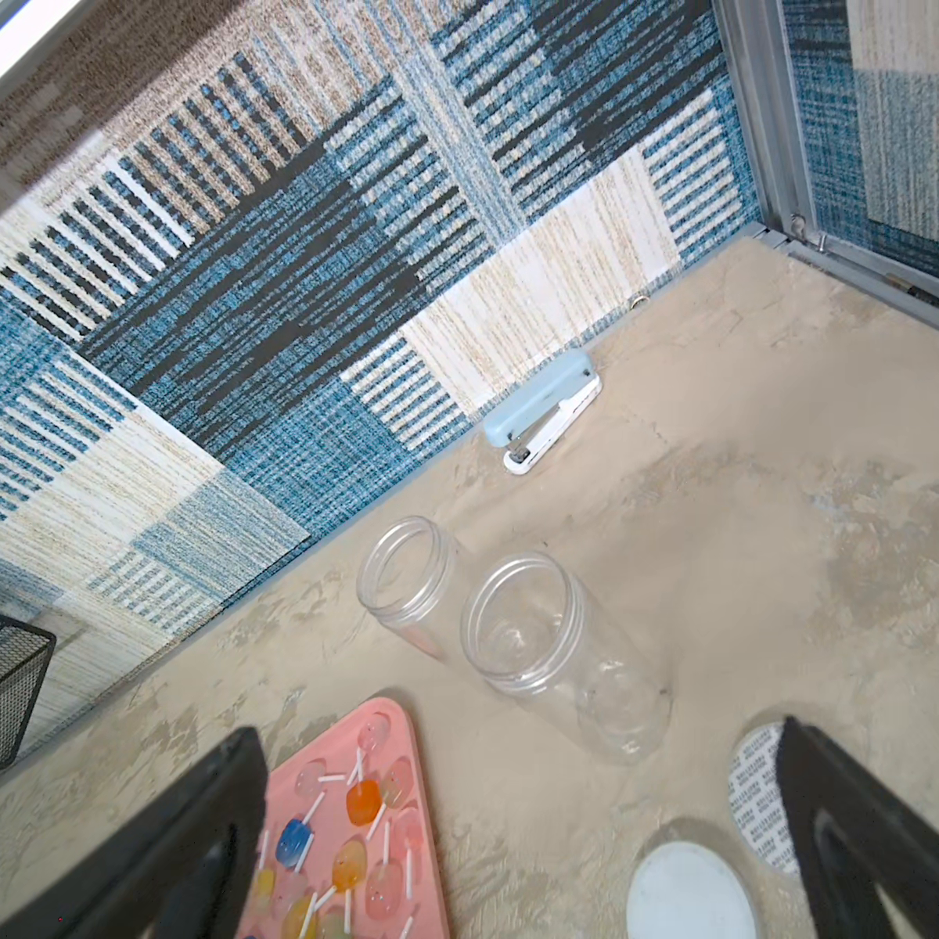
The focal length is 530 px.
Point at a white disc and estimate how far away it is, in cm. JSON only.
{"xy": [687, 897], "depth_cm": 22.2}
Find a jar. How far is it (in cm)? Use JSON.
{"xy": [557, 667], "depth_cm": 20.1}
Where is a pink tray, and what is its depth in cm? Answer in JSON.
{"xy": [332, 748], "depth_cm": 37.7}
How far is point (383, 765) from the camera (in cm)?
34.7
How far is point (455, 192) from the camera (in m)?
0.439
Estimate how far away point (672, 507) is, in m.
0.350
